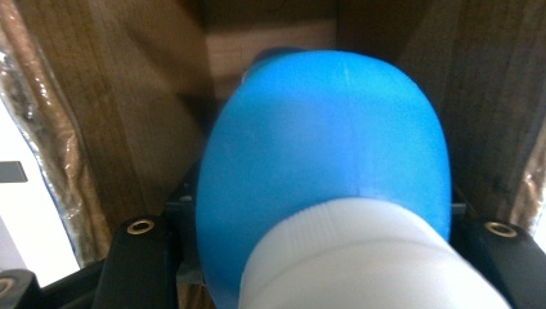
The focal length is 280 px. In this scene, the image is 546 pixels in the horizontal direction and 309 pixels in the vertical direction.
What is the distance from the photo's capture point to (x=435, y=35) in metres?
0.082

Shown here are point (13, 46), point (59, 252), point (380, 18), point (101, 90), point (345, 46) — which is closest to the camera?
point (13, 46)

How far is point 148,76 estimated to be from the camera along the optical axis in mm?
92

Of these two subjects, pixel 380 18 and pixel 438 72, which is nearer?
pixel 438 72

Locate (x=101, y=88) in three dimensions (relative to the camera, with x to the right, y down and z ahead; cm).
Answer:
(-4.0, -1.6, 6.5)

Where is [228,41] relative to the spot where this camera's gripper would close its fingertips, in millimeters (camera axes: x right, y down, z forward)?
(-41, -86, 81)

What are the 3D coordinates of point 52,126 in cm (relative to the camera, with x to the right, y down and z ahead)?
(-4.1, -0.5, 5.1)

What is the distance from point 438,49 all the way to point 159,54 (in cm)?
9.3

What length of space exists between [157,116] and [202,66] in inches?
3.82

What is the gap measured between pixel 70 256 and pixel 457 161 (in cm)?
34.5

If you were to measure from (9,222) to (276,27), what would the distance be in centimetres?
30.4

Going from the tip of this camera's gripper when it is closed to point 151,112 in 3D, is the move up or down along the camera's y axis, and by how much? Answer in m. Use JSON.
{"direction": "up", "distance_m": 0.021}

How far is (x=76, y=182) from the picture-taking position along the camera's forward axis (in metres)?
0.055

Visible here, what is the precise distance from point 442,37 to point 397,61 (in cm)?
2.1

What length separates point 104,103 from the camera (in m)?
0.066

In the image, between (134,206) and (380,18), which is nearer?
(134,206)

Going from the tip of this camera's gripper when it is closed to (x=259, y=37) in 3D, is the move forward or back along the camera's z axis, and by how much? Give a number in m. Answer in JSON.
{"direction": "forward", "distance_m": 0.081}

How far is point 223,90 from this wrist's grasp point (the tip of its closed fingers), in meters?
0.118

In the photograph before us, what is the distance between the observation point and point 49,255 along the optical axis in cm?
28.0

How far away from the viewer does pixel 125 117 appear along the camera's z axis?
75mm

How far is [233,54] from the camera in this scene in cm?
19.8

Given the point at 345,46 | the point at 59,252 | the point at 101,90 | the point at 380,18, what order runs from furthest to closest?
the point at 59,252 → the point at 345,46 → the point at 380,18 → the point at 101,90

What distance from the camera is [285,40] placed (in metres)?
0.195

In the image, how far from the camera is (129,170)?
0.070 m

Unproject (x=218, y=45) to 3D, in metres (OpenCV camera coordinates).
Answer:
(-0.039, -0.077, 0.196)

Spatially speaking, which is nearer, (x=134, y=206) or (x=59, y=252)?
(x=134, y=206)

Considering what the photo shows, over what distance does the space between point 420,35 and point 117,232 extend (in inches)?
4.08
